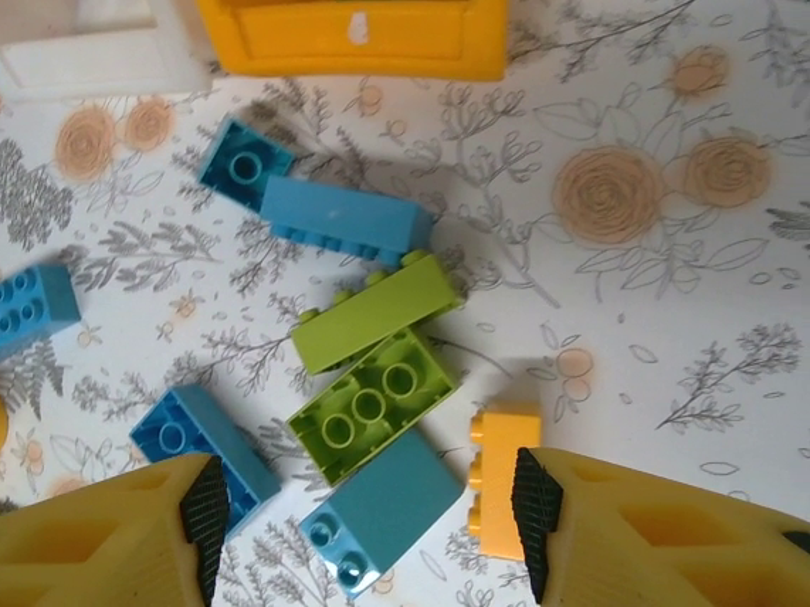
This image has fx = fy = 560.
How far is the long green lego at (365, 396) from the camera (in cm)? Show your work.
Physical size: about 3.1 cm
Endpoints: (346, 373), (397, 435)
Size in the image = sqrt((397 - 346)^2 + (435 - 373)^2) = 80 px
Depth = focal length * physical size / size in the image = 560 * 3.1 / 80 = 21.7 cm
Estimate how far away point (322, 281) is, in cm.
24.6
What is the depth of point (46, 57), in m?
0.254
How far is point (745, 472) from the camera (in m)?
0.190
